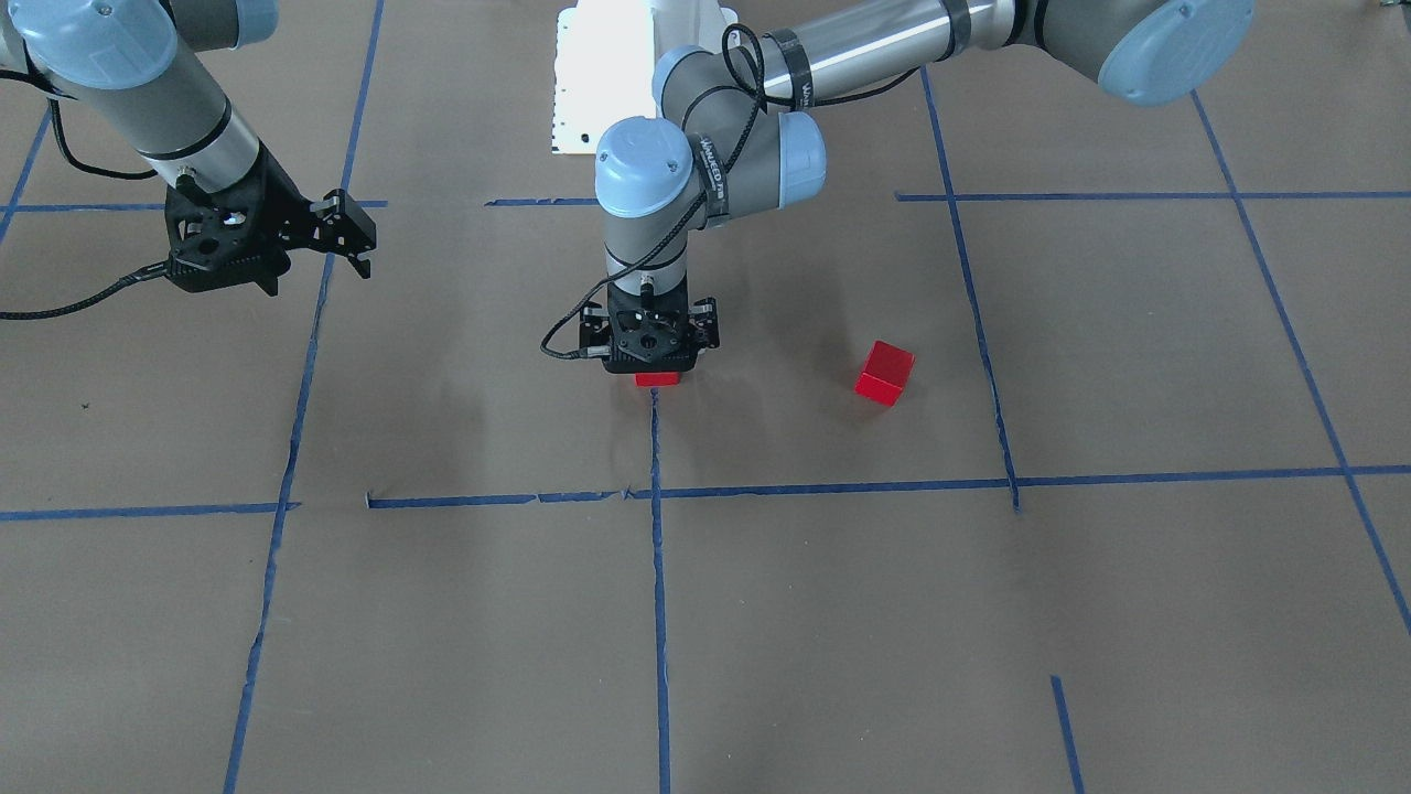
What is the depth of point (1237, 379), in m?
0.92
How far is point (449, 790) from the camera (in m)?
0.71
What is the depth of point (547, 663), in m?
0.76
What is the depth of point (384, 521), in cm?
81.1
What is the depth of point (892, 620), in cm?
79.0
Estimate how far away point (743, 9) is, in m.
1.14
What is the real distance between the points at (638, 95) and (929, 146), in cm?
40.6
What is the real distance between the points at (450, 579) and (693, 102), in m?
0.53
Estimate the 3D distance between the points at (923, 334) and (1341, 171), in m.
0.69
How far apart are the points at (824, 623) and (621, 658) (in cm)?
21.0
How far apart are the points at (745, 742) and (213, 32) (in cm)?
77.9
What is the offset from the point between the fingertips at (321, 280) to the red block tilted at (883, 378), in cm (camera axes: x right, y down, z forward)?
57.9, 9.4, 9.5
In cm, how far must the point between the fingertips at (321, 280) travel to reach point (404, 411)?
17.3
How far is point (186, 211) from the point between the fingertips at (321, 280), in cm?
17.5
